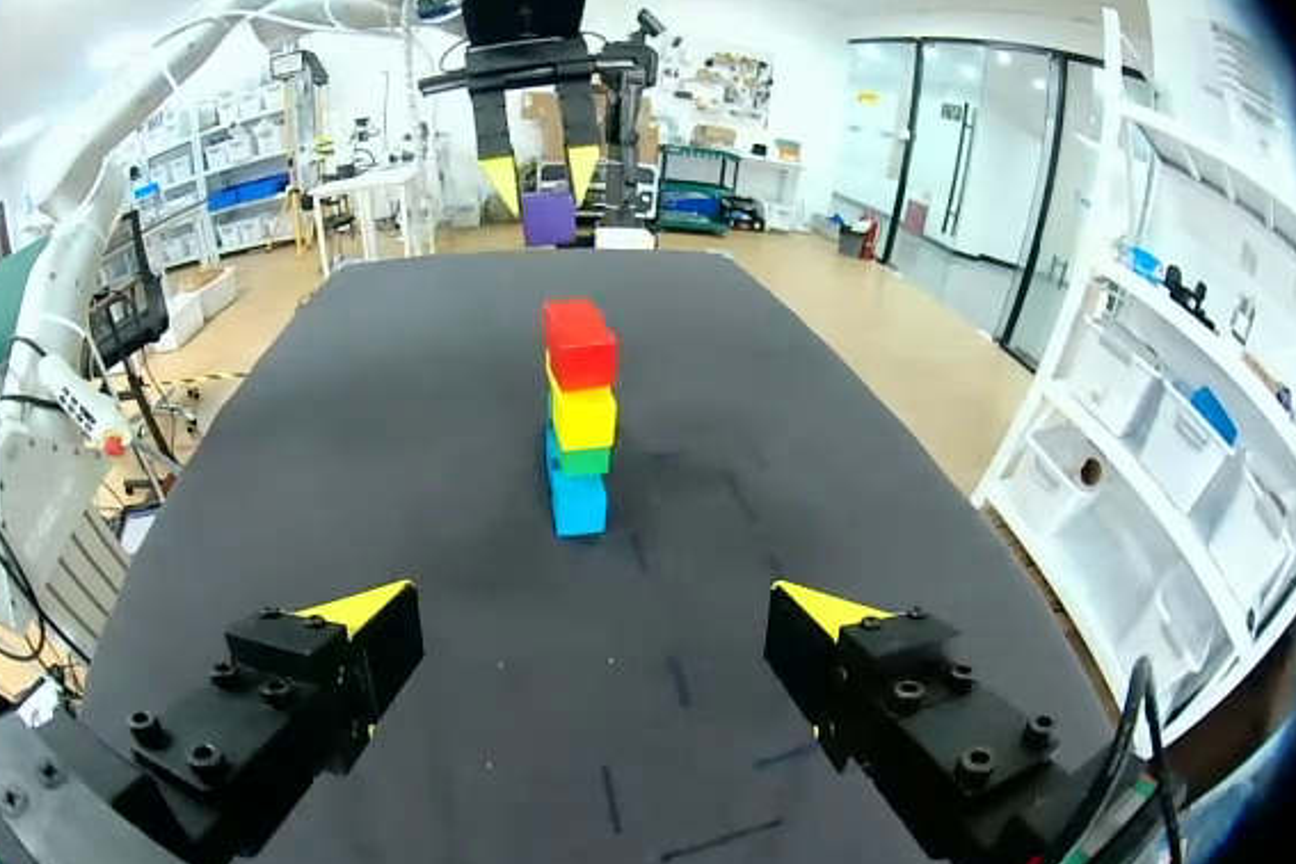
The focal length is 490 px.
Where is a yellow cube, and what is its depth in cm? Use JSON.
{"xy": [584, 414], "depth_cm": 26.4}
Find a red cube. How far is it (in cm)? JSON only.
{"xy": [579, 339], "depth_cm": 26.1}
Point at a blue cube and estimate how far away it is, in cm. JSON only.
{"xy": [579, 494], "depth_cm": 28.7}
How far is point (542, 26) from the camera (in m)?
0.21
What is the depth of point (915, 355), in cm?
234.3
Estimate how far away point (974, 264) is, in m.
2.95
